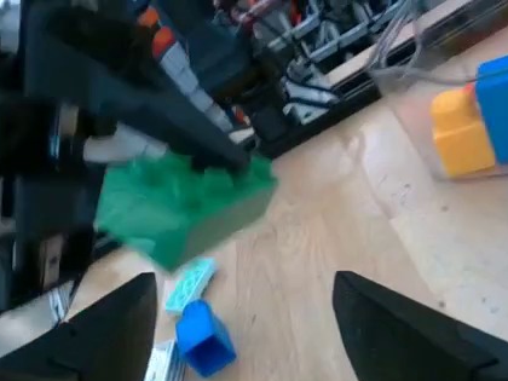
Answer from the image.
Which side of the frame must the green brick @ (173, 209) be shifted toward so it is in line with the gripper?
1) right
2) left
1

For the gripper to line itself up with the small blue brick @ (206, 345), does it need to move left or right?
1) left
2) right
1

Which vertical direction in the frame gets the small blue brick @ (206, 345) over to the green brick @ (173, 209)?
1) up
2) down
1

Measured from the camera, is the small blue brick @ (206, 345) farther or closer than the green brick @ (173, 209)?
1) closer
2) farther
2

